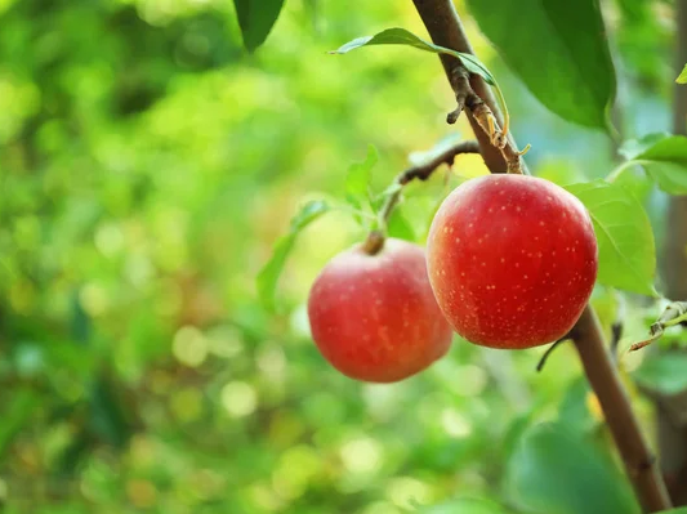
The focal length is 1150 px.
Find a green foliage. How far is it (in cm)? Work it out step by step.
Pixel: (420, 45)
Opposite edges: (342, 45), (495, 79)
Span in the image = √((495 - 342)² + (79 - 45)²) = 157 px
Real span ≈ 6.3 cm
Depth = focal length · real span / span in the image = 1150 · 6.3 / 157 = 46.1 cm
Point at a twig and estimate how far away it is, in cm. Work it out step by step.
Pixel: (407, 178)
Opposite edges: (362, 247), (467, 141)
Span in the image = √((467 - 362)² + (247 - 141)²) = 149 px
Real span ≈ 7.7 cm
Depth = focal length · real span / span in the image = 1150 · 7.7 / 149 = 59.4 cm
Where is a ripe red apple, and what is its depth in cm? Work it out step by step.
Pixel: (512, 260)
Opposite edges: (496, 175), (527, 347)
Span in the image = √((527 - 496)² + (347 - 175)²) = 175 px
Real span ≈ 7.3 cm
Depth = focal length · real span / span in the image = 1150 · 7.3 / 175 = 48.0 cm
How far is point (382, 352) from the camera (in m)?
0.613
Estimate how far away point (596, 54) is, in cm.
51.5
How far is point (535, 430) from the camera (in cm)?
77.4
